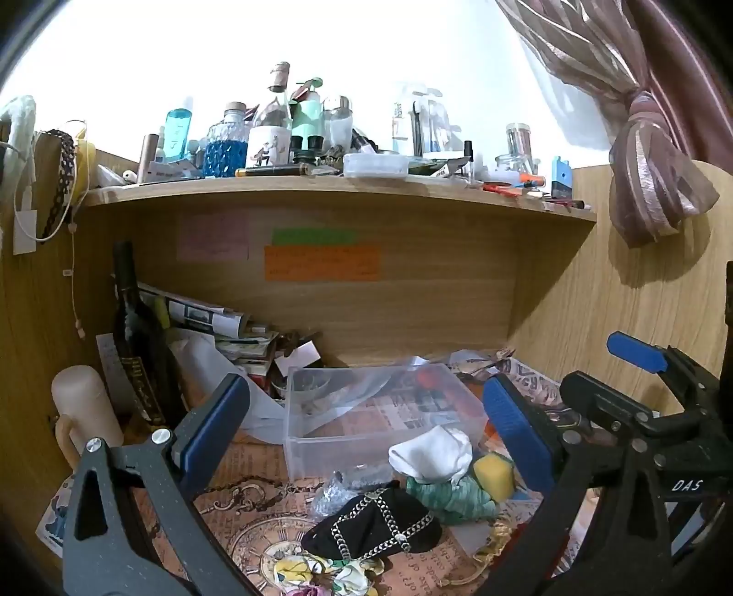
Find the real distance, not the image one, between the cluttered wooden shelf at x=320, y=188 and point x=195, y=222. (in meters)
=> 0.306 meters
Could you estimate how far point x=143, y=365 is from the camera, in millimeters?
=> 243 millimeters
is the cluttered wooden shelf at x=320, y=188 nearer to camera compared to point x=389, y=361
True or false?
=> true
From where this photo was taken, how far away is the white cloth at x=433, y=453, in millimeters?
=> 230 millimeters
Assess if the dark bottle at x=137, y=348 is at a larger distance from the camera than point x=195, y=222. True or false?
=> false
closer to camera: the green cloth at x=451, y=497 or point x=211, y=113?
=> the green cloth at x=451, y=497
